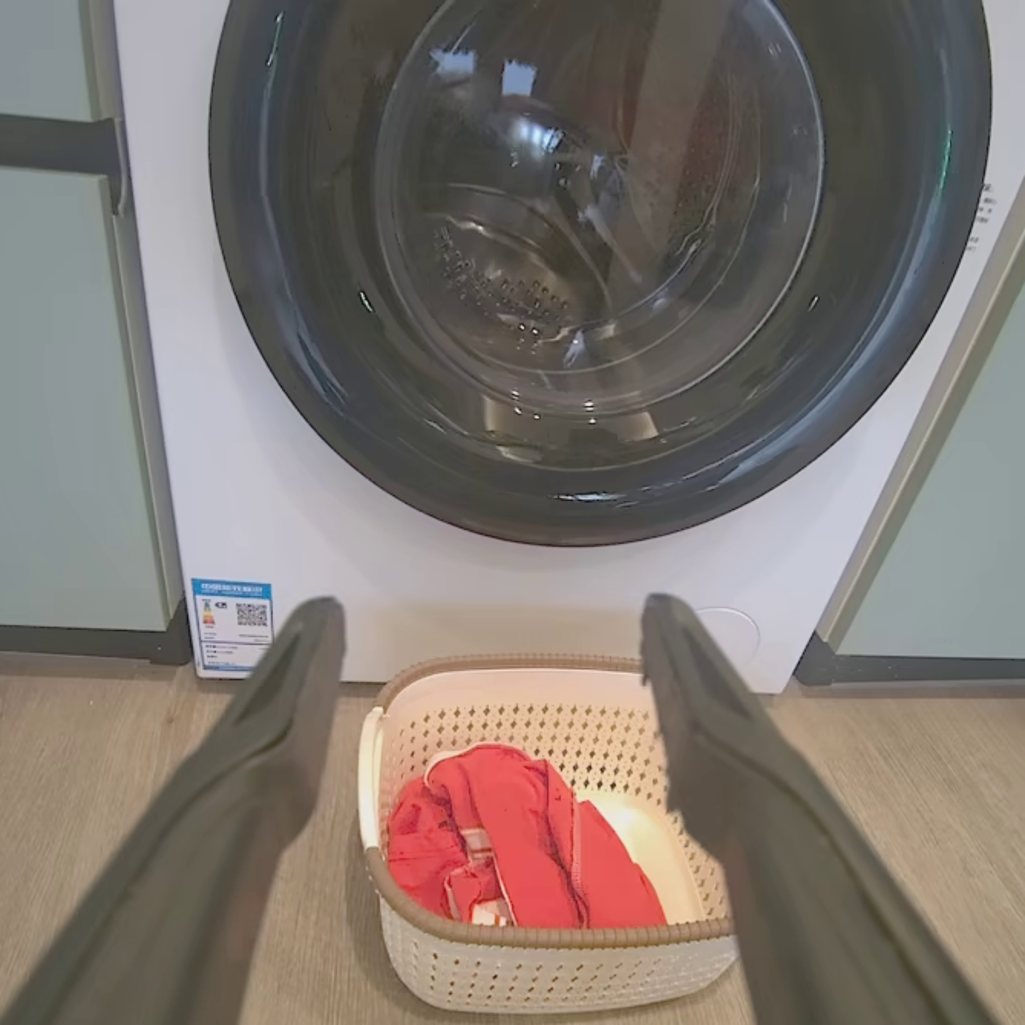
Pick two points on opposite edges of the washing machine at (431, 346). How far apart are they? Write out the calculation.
Physical size: about 59.4 cm
Edges: (152, 346), (947, 346)
Apparent size = 947 - 152 = 795 px
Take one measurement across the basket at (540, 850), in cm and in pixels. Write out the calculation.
Physical size: about 25.2 cm
Edges: (504, 656), (571, 1012)
Apparent size = sqrt((571 - 504)^2 + (1012 - 656)^2) = 362 px
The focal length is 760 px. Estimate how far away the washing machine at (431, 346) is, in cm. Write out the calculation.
Distance from the camera = focal length * physical size / apparent size = 760 * 59.4 / 795 = 56.8 cm
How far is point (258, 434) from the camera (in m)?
0.575
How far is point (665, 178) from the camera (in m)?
0.512
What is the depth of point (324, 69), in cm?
43.5
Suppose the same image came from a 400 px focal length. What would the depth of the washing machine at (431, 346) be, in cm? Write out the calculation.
Distance from the camera = focal length * physical size / apparent size = 400 * 59.4 / 795 = 29.9 cm
